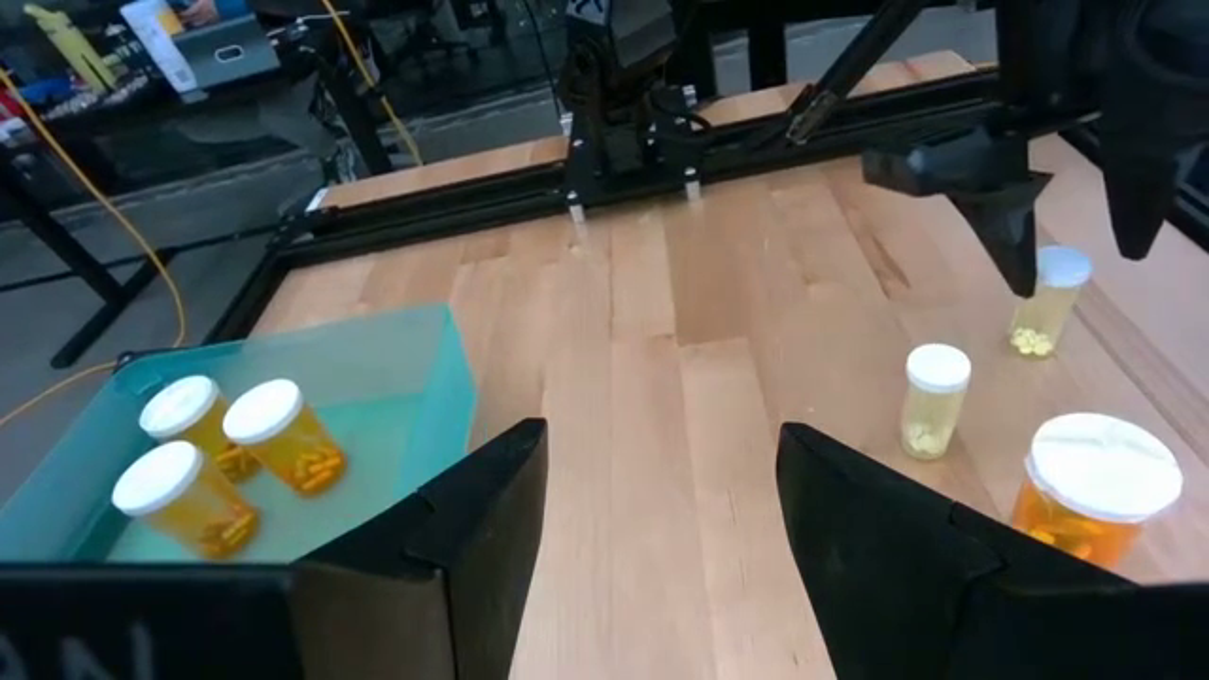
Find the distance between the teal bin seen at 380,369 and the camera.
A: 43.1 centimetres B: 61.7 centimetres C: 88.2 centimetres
A
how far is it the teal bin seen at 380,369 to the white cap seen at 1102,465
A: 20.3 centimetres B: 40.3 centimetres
B
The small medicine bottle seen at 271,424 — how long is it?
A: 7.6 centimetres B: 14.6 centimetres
A
